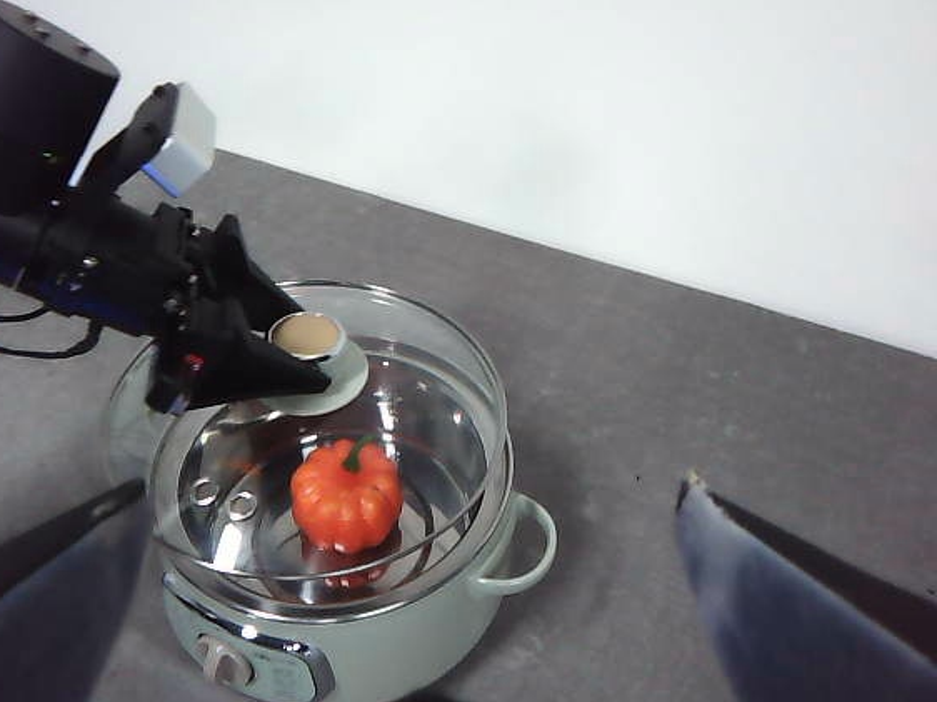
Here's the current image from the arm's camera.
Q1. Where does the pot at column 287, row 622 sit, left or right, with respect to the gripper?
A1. left

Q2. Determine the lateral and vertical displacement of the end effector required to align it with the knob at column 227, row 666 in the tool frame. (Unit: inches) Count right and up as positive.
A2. (-4.3, -10.0)

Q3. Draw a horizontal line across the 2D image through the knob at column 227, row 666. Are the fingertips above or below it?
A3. above

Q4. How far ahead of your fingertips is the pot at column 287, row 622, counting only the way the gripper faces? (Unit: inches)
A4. 8.5

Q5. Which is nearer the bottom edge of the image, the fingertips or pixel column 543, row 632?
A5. pixel column 543, row 632

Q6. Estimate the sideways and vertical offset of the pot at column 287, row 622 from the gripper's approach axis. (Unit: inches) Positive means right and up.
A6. (-2.7, -8.4)

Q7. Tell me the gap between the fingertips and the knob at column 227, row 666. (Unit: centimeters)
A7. 35.8

